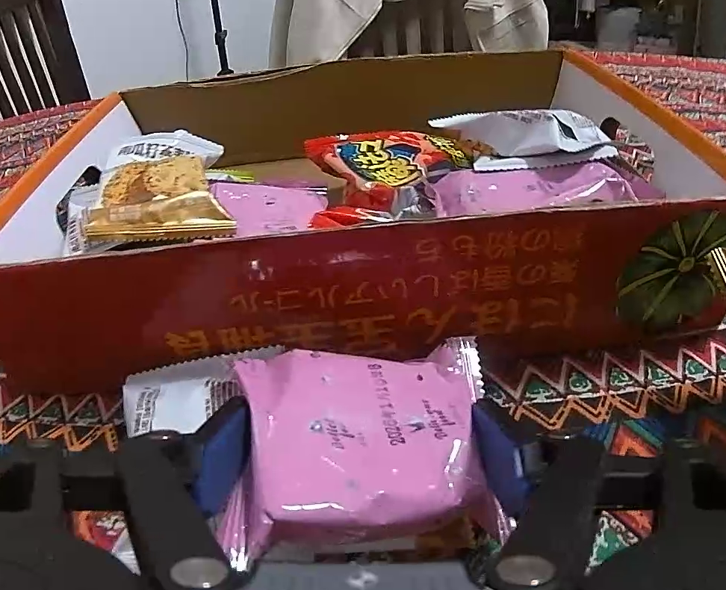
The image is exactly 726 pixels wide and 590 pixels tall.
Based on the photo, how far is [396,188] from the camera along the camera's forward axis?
0.852ft

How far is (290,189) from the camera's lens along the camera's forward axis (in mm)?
278

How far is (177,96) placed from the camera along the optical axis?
0.358 meters

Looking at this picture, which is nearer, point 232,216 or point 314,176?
point 232,216

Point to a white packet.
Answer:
[164, 399]

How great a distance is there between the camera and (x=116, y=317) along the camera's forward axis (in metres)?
0.188

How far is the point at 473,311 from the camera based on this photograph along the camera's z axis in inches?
7.78

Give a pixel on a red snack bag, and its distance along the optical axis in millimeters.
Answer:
(385,164), 296 millimeters

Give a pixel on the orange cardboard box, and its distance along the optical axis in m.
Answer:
(355,299), 0.190 m

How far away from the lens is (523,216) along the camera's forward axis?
0.172 metres

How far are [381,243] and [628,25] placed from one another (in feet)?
12.596

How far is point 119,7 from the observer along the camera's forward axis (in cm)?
122.7

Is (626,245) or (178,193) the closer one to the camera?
(626,245)

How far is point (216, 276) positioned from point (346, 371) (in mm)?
55

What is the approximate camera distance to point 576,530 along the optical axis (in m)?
0.068

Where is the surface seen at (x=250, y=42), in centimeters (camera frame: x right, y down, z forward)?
(-36.9, -82.2, 167.3)

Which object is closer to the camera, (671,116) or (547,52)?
(671,116)

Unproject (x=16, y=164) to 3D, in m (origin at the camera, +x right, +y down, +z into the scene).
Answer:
(-0.345, -0.126, 0.467)

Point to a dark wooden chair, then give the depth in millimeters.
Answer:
(4, 48), 775 millimeters

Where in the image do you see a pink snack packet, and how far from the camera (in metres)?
[362, 448], 0.137 metres

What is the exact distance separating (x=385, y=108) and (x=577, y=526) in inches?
13.48

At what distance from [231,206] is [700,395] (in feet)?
0.726

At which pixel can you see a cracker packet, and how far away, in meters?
(157, 205), 0.223 meters
